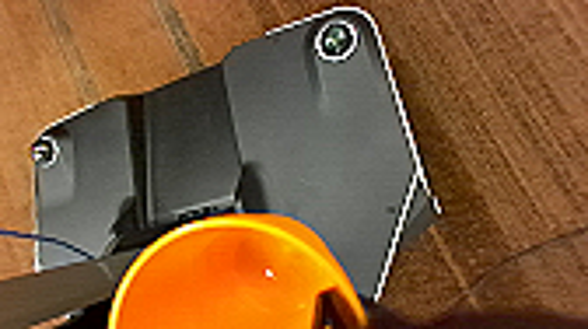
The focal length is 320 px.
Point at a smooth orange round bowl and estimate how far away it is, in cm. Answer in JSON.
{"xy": [239, 271], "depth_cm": 15.7}
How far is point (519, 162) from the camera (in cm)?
59.2
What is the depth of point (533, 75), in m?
0.598
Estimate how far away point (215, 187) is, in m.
0.486
